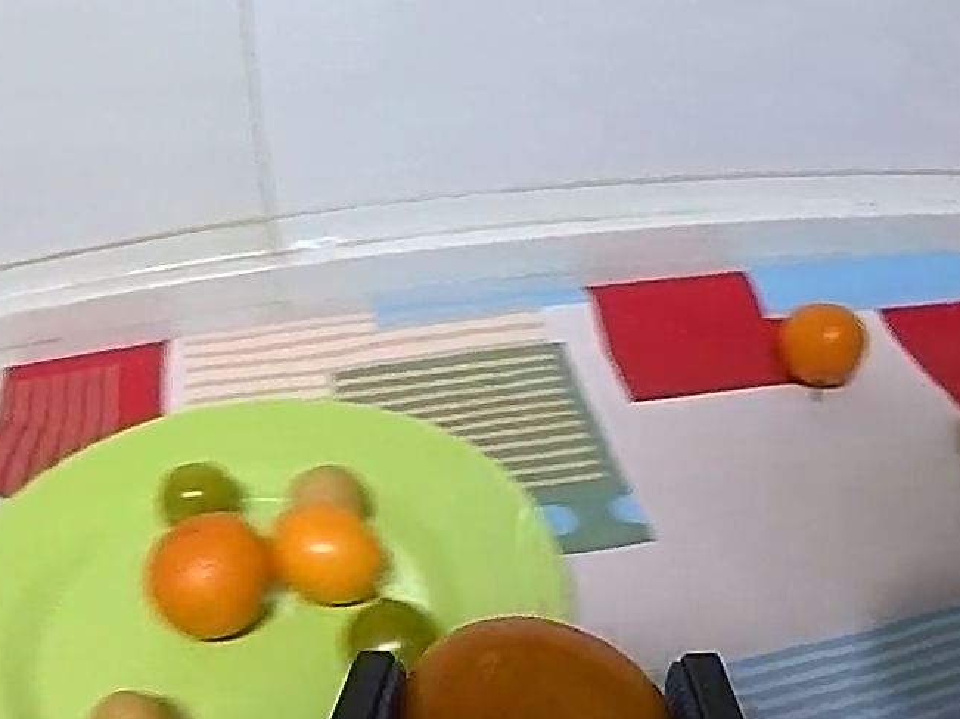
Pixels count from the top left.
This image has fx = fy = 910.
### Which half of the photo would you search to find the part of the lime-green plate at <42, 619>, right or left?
left

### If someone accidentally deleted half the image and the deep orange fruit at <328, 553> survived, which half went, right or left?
right

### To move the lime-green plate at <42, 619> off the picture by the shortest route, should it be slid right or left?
left

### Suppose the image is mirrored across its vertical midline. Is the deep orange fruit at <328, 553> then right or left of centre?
right

